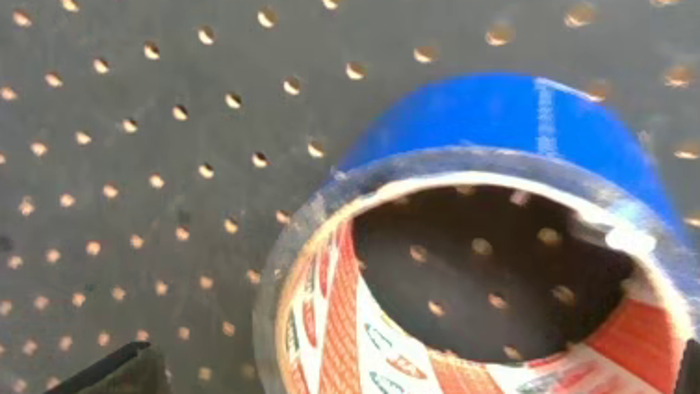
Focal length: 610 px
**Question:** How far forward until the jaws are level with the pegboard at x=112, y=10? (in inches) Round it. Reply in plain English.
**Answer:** The approach-axis offset between the TCP and the pegboard at x=112, y=10 is 3 in.

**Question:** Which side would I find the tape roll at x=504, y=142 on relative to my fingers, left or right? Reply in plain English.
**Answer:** Compared with the jaws, the tape roll at x=504, y=142 is off to the right.

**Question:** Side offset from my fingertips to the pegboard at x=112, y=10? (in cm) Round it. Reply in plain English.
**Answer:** The TCP must translate sideways to align with the pegboard at x=112, y=10, by 8 cm to the left.

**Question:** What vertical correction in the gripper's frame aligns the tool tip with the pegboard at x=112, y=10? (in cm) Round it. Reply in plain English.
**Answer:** The TCP, moving up or down in the gripper frame to center on the pegboard at x=112, y=10, needs to go 3 cm up.

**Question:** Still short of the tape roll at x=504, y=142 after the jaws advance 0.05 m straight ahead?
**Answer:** No

